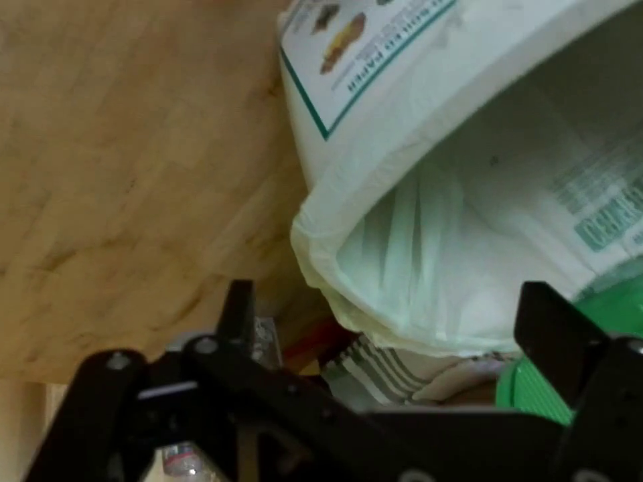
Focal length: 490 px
- viewer distance to the surface at (66,417): 8.8 cm
- viewer distance to the surface at (31,120): 35.7 cm
- viewer distance to the surface at (143,227): 47.4 cm
- viewer distance to the surface at (544,154): 32.2 cm
- viewer distance to the surface at (627,446): 8.0 cm
